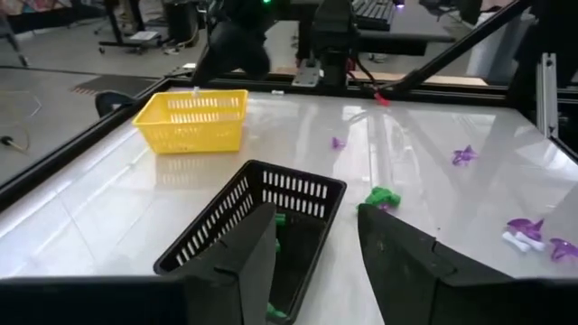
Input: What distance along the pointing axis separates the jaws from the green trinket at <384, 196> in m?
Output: approx. 0.208m
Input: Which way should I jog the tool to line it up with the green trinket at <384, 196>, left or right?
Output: right
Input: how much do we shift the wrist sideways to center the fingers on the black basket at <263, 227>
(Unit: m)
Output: 0.018m left
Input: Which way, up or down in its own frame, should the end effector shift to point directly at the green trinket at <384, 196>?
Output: down
